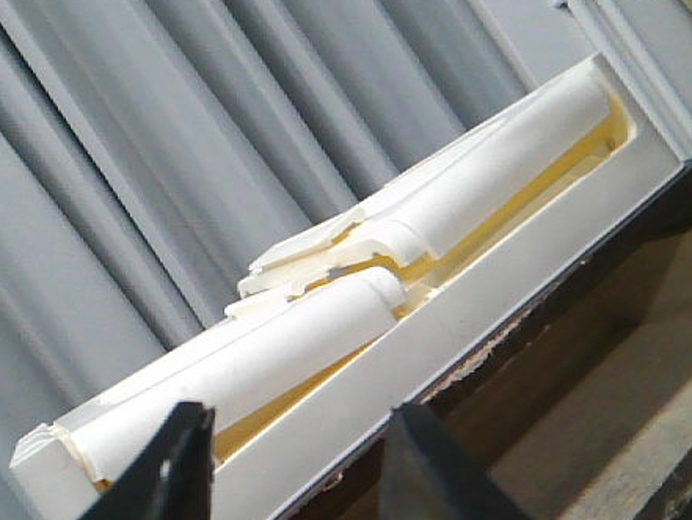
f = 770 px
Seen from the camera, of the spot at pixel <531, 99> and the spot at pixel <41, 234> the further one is the spot at pixel <41, 234>.
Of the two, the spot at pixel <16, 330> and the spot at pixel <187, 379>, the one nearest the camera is the spot at pixel <187, 379>.
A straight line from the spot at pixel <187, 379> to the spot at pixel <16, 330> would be 0.534 m long.
